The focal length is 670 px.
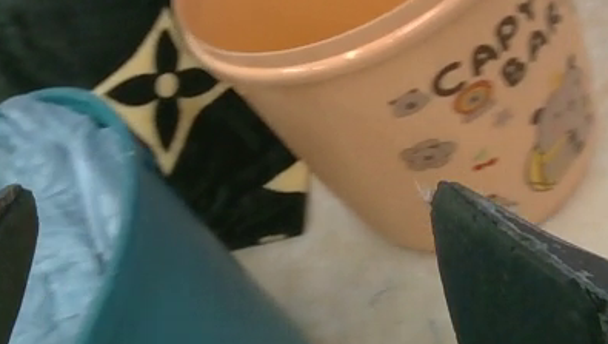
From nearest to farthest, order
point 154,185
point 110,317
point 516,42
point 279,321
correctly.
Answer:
point 110,317 → point 154,185 → point 516,42 → point 279,321

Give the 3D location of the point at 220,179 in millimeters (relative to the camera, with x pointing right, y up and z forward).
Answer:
(-80, -6, 631)

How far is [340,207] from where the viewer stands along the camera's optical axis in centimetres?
58.8

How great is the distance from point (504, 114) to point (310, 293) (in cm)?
23.8

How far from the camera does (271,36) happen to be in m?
0.494

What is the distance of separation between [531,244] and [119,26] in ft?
1.832

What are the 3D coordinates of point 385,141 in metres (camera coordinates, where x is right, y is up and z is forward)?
(0.045, 0.018, 0.383)

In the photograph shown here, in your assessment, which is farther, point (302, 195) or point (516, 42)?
point (302, 195)

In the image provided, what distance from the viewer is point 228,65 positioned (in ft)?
1.207

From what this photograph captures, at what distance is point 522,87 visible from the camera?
381 millimetres

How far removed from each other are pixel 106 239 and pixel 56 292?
0.072 m

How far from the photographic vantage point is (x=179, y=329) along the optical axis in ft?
0.999

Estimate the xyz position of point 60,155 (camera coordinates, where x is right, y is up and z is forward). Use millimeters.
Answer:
(-127, 9, 339)

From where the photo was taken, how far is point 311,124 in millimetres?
382

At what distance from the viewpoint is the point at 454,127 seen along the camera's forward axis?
379mm

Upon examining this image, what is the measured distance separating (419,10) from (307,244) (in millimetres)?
307

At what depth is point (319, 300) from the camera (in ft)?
1.787

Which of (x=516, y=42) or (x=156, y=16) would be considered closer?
(x=516, y=42)

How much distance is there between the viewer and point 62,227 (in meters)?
0.359

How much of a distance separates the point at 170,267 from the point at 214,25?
0.196 m

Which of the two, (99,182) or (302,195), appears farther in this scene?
(302,195)

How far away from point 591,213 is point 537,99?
12.7 cm

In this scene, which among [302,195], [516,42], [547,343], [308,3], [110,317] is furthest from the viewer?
[302,195]
